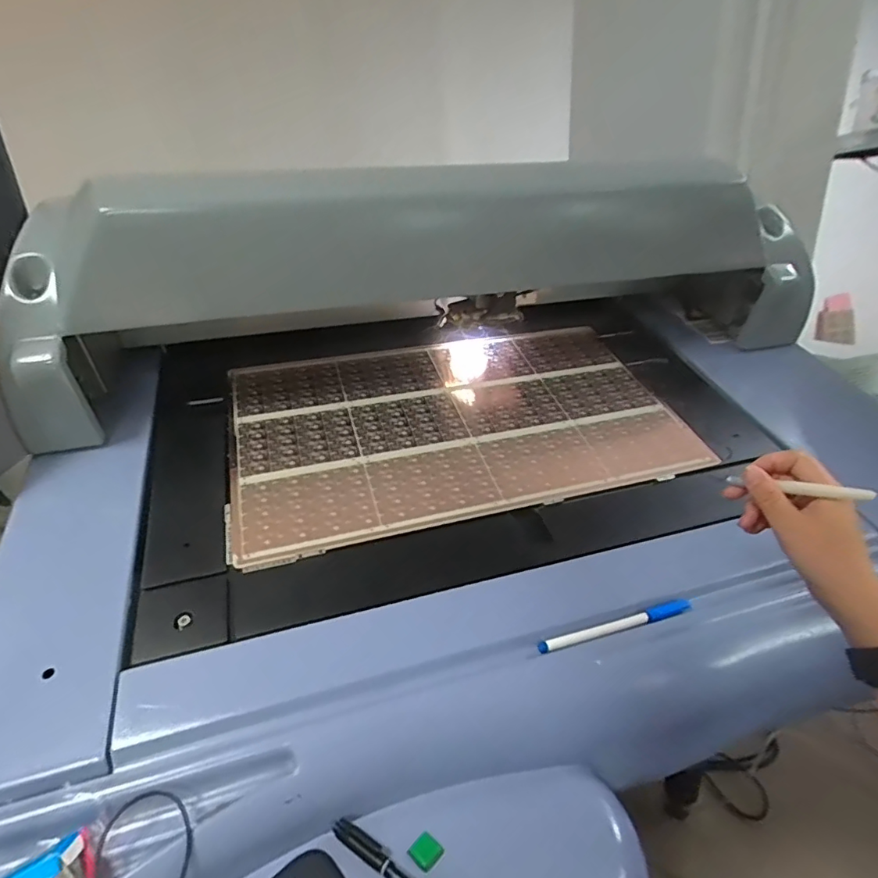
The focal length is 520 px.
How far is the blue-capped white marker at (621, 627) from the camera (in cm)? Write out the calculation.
Edge pixels: (538, 649), (689, 603)
Actual size across the view ≈ 14.8 cm
Apparent size = √((689 - 538)² + (649 - 603)²) = 158 px
Depth = focal length × actual size / apparent size = 520 × 14.8 / 158 = 48.7 cm
